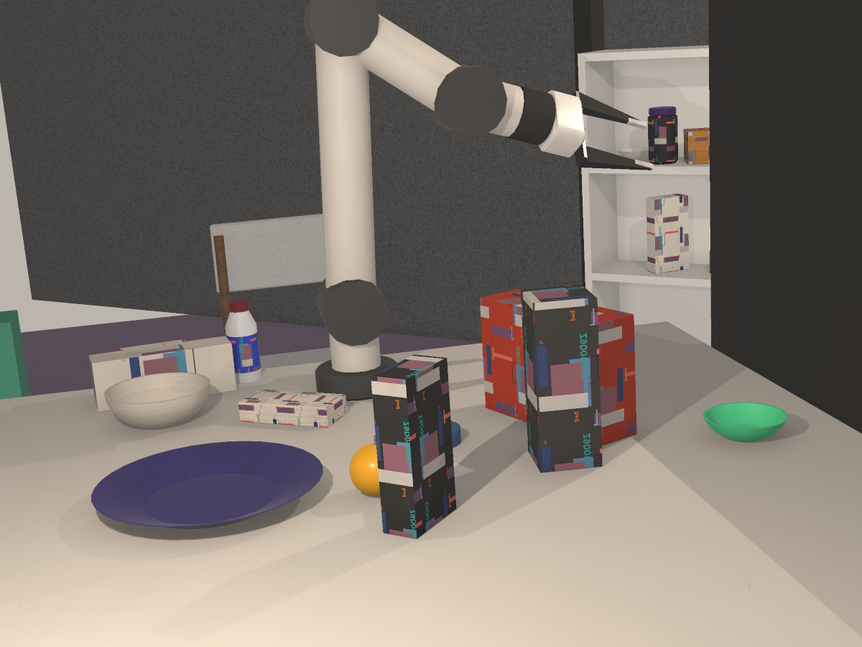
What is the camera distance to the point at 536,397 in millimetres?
1375

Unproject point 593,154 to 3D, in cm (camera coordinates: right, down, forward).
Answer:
(22.4, -23.3, 168.6)

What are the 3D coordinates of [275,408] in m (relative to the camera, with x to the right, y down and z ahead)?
(-0.206, 0.112, 1.618)

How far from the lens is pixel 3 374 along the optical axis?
4.43m

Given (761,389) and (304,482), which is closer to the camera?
(304,482)

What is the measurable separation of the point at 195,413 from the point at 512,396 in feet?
1.40

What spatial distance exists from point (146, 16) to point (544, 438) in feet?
16.14

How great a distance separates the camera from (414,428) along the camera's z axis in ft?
4.00

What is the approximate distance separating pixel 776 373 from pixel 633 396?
0.44 meters

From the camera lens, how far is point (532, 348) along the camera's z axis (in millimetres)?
1370

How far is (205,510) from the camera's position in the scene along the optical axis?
1.34 metres

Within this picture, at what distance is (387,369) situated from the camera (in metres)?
1.24

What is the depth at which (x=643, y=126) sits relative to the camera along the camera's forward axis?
5.782 ft

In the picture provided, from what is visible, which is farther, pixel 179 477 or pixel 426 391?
pixel 179 477

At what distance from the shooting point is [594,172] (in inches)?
109.69

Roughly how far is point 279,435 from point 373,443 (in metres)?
0.26

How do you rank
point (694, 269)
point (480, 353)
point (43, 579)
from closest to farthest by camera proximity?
point (43, 579) → point (480, 353) → point (694, 269)
